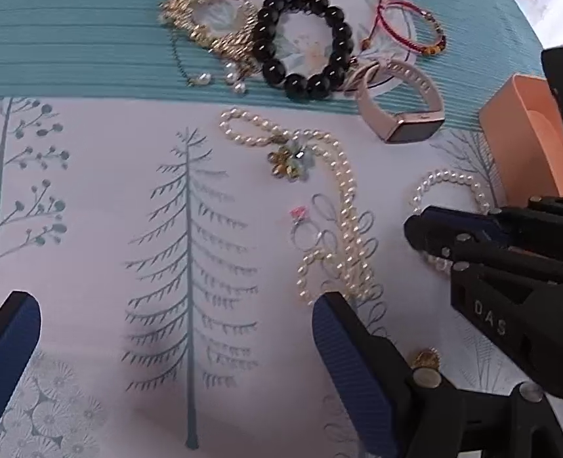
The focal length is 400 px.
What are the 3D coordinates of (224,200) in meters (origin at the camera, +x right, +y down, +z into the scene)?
(-0.030, -0.015, 0.207)

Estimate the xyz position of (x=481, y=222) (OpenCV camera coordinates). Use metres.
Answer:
(0.105, 0.000, 0.191)

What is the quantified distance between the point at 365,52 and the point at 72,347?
0.269m

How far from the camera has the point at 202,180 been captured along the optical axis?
0.207 metres

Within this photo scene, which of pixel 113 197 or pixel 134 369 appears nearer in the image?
pixel 134 369

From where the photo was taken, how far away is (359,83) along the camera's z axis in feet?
0.812

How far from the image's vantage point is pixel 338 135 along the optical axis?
0.794 feet

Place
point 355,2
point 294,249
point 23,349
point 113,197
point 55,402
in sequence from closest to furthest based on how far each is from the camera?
point 23,349
point 55,402
point 113,197
point 294,249
point 355,2

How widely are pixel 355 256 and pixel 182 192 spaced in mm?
100

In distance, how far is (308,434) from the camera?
0.609 ft

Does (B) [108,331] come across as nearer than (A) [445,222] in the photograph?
Yes

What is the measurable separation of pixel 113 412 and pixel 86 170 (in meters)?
0.123

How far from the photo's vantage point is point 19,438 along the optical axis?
0.142 metres

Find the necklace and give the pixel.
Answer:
(345,214)

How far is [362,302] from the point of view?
214 millimetres

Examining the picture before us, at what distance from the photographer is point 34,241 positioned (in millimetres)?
170

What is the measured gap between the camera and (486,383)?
0.225 metres

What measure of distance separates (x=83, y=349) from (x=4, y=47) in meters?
0.196
